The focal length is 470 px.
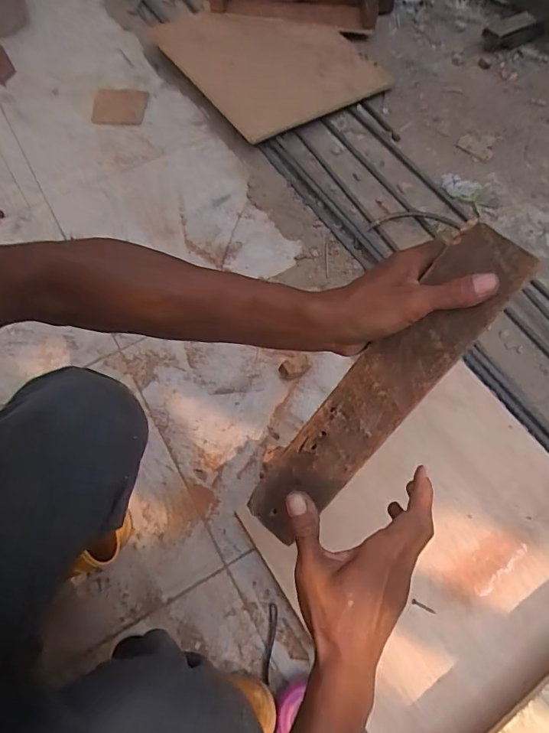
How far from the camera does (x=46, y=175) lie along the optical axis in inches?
40.72

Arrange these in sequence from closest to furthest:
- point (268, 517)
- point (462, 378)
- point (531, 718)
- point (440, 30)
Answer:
point (268, 517) < point (531, 718) < point (462, 378) < point (440, 30)

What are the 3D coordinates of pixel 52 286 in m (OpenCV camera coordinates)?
(-0.171, -0.062, 0.363)

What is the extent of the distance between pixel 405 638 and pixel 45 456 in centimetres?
46.6

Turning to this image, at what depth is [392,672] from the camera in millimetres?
551

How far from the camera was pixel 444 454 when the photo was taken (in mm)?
672

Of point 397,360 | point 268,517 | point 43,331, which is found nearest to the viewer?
point 397,360

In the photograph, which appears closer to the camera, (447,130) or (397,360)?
(397,360)

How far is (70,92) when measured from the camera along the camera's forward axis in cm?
117.9

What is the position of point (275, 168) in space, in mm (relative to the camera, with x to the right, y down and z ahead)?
(3, -435, 1038)

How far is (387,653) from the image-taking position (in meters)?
0.56

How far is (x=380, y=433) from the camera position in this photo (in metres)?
0.40

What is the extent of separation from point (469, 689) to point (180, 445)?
1.630 feet

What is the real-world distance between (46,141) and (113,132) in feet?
0.50

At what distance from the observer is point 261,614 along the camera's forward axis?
650 mm

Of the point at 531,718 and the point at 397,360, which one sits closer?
the point at 397,360

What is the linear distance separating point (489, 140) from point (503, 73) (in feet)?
0.91

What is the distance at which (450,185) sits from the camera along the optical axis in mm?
976

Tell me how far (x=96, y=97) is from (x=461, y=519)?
3.996 ft

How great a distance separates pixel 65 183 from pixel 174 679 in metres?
1.04

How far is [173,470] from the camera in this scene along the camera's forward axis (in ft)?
2.41

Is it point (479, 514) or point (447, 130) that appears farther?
point (447, 130)

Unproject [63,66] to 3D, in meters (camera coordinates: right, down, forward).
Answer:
(-0.555, -0.789, 1.243)
